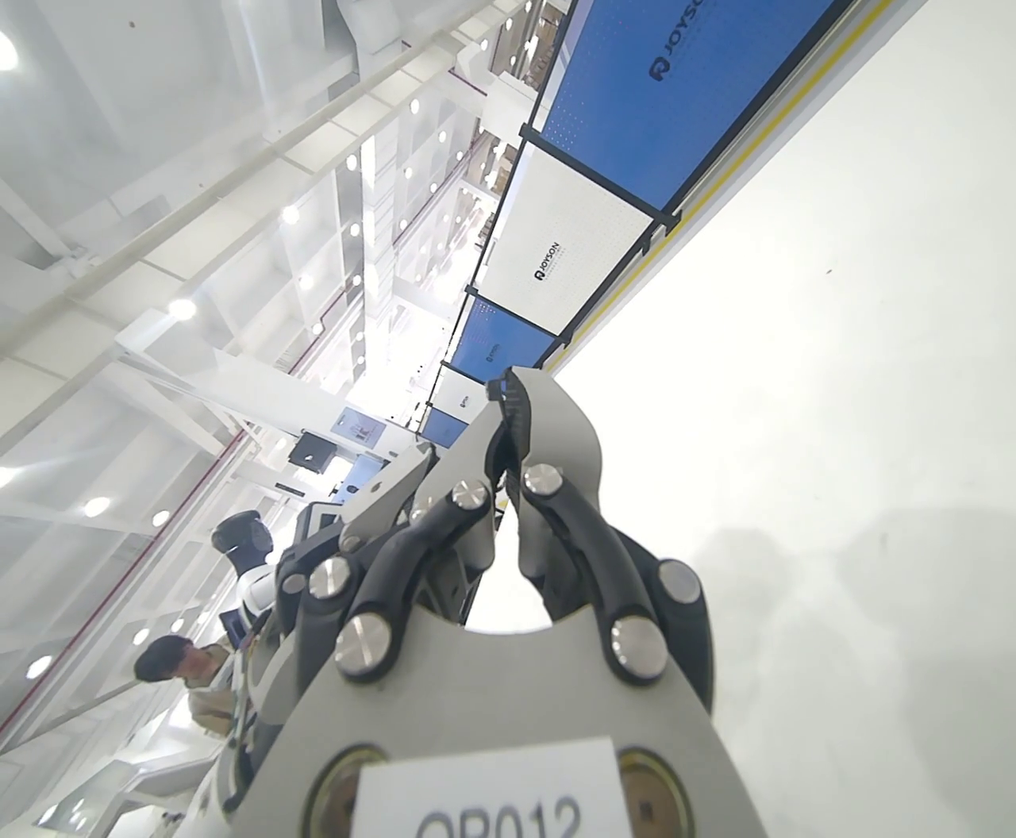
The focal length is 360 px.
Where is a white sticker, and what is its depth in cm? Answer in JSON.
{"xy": [562, 789], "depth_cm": 4.6}
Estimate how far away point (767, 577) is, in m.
0.187
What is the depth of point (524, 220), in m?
2.524
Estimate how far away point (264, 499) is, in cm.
551.7
